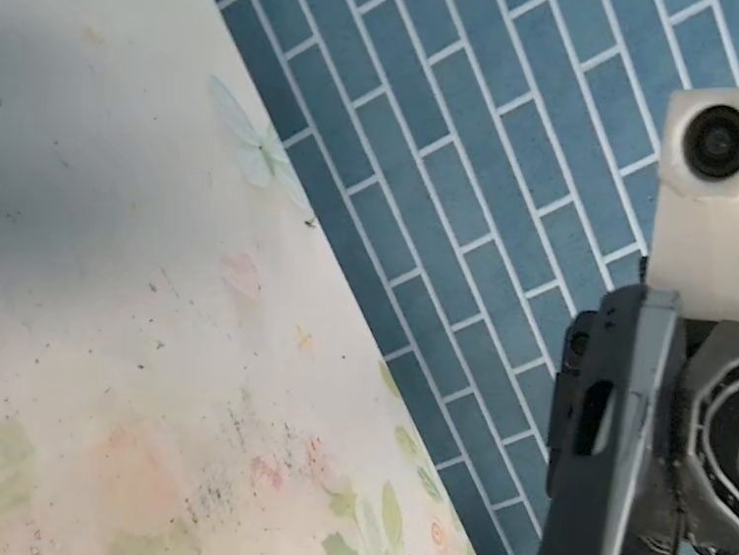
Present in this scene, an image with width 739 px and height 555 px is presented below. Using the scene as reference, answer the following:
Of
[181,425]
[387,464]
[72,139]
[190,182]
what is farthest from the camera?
[387,464]

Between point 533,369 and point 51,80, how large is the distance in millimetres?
443

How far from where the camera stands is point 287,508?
0.401 m

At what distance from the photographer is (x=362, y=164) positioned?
2.187 feet

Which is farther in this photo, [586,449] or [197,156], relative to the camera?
[197,156]

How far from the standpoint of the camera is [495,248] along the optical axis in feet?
2.087

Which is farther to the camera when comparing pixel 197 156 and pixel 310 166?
pixel 310 166

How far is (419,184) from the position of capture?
2.136 ft

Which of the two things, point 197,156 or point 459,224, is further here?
point 459,224

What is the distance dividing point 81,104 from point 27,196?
79 millimetres

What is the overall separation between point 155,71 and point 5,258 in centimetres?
20.0

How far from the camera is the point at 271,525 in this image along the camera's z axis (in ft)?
1.262

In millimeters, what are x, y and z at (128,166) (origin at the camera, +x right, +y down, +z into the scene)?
(-127, -53, 415)

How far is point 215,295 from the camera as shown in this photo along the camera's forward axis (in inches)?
17.03

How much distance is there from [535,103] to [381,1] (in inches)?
6.32

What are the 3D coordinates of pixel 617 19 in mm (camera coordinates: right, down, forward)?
(216, -205, 566)

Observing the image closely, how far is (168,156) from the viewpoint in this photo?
45.5cm

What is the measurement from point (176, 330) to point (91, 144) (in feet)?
0.324

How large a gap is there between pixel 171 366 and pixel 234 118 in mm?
235

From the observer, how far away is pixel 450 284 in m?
0.658

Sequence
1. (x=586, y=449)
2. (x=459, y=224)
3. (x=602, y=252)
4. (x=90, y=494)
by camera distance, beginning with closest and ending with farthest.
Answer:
1. (x=586, y=449)
2. (x=90, y=494)
3. (x=602, y=252)
4. (x=459, y=224)

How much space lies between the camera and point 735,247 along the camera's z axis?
18.1cm

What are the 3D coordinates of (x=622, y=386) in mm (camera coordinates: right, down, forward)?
(50, 20, 121)
